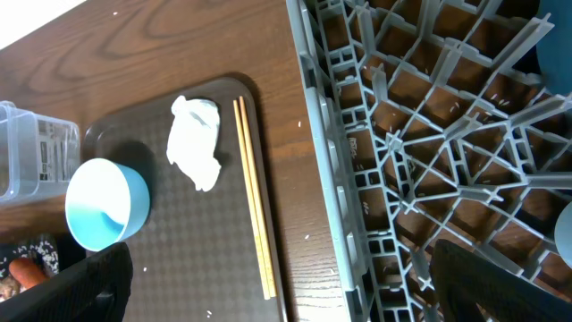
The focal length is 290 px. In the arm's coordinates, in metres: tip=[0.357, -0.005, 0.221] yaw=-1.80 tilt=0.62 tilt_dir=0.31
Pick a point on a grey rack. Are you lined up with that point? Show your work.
Grey rack: at (380, 299)
Going straight down, the gripper lands at: (345, 222)
Error right in the picture ≈ 0.020 m
Error up in the picture ≈ -0.083 m
Picture right, in the arm's axes = (cos(yaw), sin(yaw)) = (cos(-1.80), sin(-1.80)) = (-0.227, -0.974)
Picture up, in the arm's axes = (-sin(yaw), cos(yaw)) = (0.974, -0.227)
Move = error right × picture right + error up × picture up = 0.020 × (-0.227, -0.974) + (-0.083) × (0.974, -0.227) = (-0.085, -0.001) m
New position = tip + move = (0.357, -0.005) + (-0.085, -0.001) = (0.272, -0.006) m
Length of the move = √((-0.085)² + (-0.001)²) = 0.085 m
Lined up (within 0.02 m)? 0.085 ≥ 0.02, so no
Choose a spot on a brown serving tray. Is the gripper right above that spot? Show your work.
Brown serving tray: at (191, 246)
Going straight down, the gripper lands at: (345, 222)
Error right in the picture ≈ -0.212 m
Error up in the picture ≈ -0.051 m
Picture right, in the arm's axes = (cos(yaw), sin(yaw)) = (cos(-1.80), sin(-1.80)) = (-0.227, -0.974)
Picture up, in the arm's axes = (-sin(yaw), cos(yaw)) = (0.974, -0.227)
Move = error right × picture right + error up × picture up = -0.212 × (-0.227, -0.974) + (-0.051) × (0.974, -0.227) = (-0.002, 0.218) m
New position = tip + move = (0.357, -0.005) + (-0.002, 0.218) = (0.355, 0.213) m
Length of the move = √((-0.002)² + 0.218²) = 0.218 m
Lined up (within 0.02 m)? 0.218 ≥ 0.02, so no
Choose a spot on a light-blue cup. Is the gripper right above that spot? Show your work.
Light-blue cup: at (108, 191)
Going straight down, the gripper lands at: (345, 222)
Error right in the picture ≈ -0.356 m
Error up in the picture ≈ 0.019 m
Picture right, in the arm's axes = (cos(yaw), sin(yaw)) = (cos(-1.80), sin(-1.80)) = (-0.227, -0.974)
Picture up, in the arm's axes = (-sin(yaw), cos(yaw)) = (0.974, -0.227)
Move = error right × picture right + error up × picture up = -0.356 × (-0.227, -0.974) + 0.019 × (0.974, -0.227) = (0.099, 0.342) m
New position = tip + move = (0.357, -0.005) + (0.099, 0.342) = (0.456, 0.337) m
Length of the move = √(0.099² + 0.342²) = 0.356 m
Lined up (within 0.02 m)? 0.356 ≥ 0.02, so no
